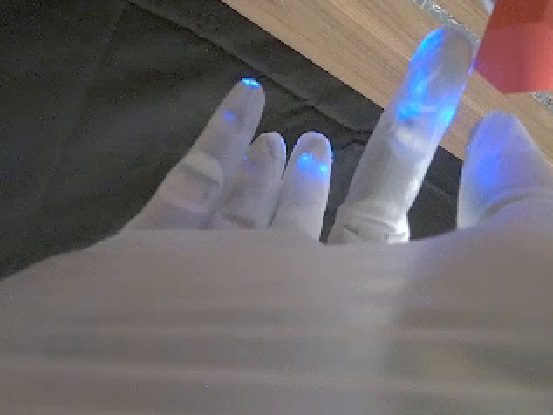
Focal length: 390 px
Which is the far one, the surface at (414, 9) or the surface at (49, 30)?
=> The surface at (49, 30)
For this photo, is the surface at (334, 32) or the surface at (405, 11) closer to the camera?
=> The surface at (405, 11)
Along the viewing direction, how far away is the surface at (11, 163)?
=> Approx. 50.3 cm
